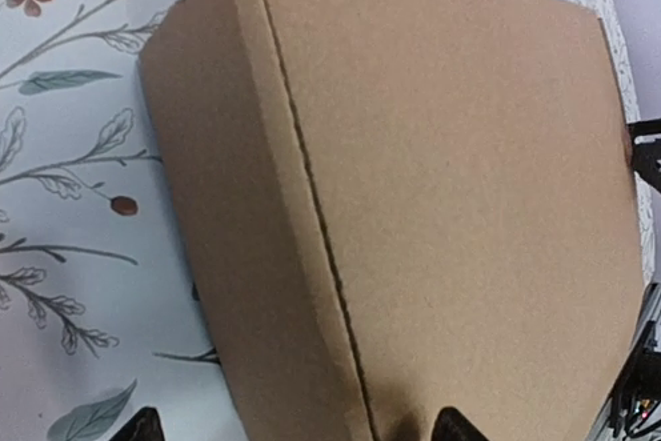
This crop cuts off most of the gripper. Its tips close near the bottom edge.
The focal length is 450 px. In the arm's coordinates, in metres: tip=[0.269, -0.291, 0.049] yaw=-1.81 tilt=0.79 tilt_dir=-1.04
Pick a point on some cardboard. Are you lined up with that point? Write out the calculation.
Cardboard: pixel (391, 132)
Spot straight below the gripper: (298, 434)
Error right in the image ≈ 0.013 m
Error up in the image ≈ 0.067 m
Image right, in the arm's axes = (cos(yaw), sin(yaw)) = (cos(-1.81), sin(-1.81)) = (-0.237, -0.972)
Image up, in the arm's axes = (-sin(yaw), cos(yaw)) = (0.972, -0.237)
Move = error right · image right + error up · image up = 0.013 · (-0.237, -0.972) + 0.067 · (0.972, -0.237) = (0.062, -0.029) m
Target = tip + move = (0.269, -0.291) + (0.062, -0.029) = (0.331, -0.320) m
Length of the move = √(0.062² + (-0.029)²) = 0.068 m
Lined up (within 0.02 m)? 0.068 ≥ 0.02, so no
